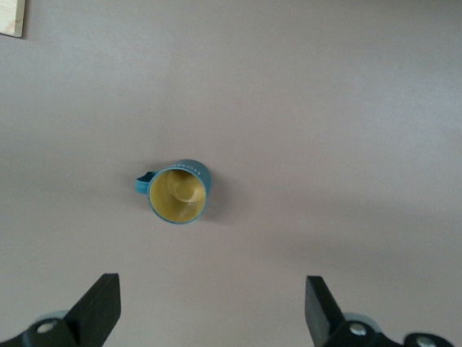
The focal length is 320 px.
Question: What advance is still needed to bring the fingertips level with the cup? I need it in millimeters.
Answer: Close to 363 mm.

Question: Do we move right or left to line up with the cup?
Answer: Pretty sure it's left.

